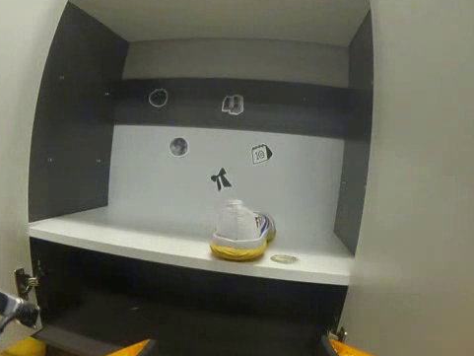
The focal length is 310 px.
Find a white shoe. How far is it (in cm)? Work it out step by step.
Position in the image: (243, 234)
Endpoints: (216, 221), (265, 247)
Size in pixels = √((265 − 216)² + (247 − 221)²) = 55 px
True size ≈ 6.7 cm
Distance from the camera = focal length × true size ÷ size in pixels = 310 × 6.7 ÷ 55 = 37.8 cm
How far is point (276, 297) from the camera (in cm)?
60.2
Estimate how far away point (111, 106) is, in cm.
58.7
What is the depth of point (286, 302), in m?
0.600
